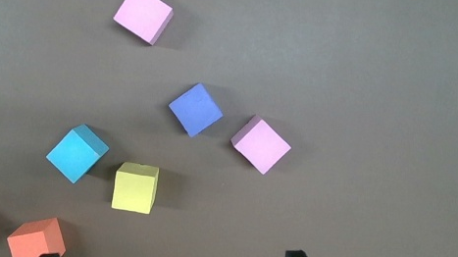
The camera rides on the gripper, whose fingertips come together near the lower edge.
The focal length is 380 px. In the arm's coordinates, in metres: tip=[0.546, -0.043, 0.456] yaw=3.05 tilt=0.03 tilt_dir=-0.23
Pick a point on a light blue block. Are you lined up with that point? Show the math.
Light blue block: at (80, 148)
Where the gripper would land: (198, 128)
Gap right in the picture ≈ -0.174 m
Gap up in the picture ≈ -0.027 m
Picture right, in the arm's axes = (cos(yaw), sin(yaw)) = (cos(3.05), sin(3.05)) = (-0.996, 0.091)
Picture up, in the arm's axes = (-sin(yaw), cos(yaw)) = (-0.091, -0.996)
Move = gap right × picture right + gap up × picture up = -0.174 × (-0.996, 0.091) + (-0.027) × (-0.091, -0.996) = (0.176, 0.011) m
Goal = tip + move = (0.546, -0.043) + (0.176, 0.011) = (0.722, -0.032) m
Distance to move = √(0.176² + 0.011²) = 0.176 m
Lined up (within 0.02 m)? 0.176 ≥ 0.02, so no
